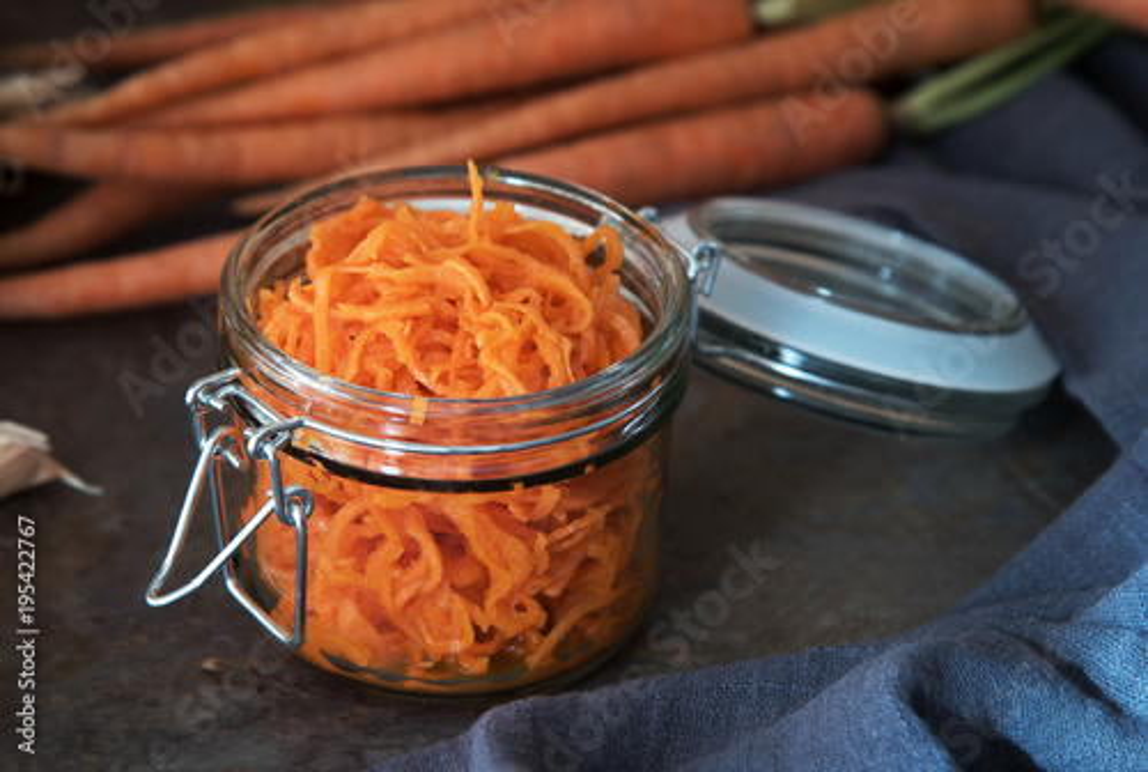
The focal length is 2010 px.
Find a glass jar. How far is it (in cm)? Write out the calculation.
Location: (441, 476)
Opposite edges: (175, 536), (666, 421)
Size in pixels = sqrt((666 - 175)^2 + (536 - 421)^2) = 504 px
Actual size ≈ 10.2 cm
Depth = focal length * actual size / size in pixels = 2010 * 10.2 / 504 = 40.7 cm
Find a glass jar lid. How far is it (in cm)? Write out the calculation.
Location: (862, 322)
Opposite edges: (664, 226), (1045, 391)
Size in pixels = sqrt((1045 - 664)^2 + (391 - 226)^2) = 415 px
Actual size ≈ 9.8 cm
Depth = focal length * actual size / size in pixels = 2010 * 9.8 / 415 = 47.5 cm
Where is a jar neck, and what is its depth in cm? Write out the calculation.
Location: (464, 421)
Opposite edges: (221, 343), (685, 366)
Size in pixels = sqrt((685 - 221)^2 + (366 - 343)^2) = 465 px
Actual size ≈ 9.2 cm
Depth = focal length * actual size / size in pixels = 2010 * 9.2 / 465 = 39.8 cm
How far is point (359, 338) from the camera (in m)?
0.402
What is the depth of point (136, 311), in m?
0.567
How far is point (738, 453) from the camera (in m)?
0.512
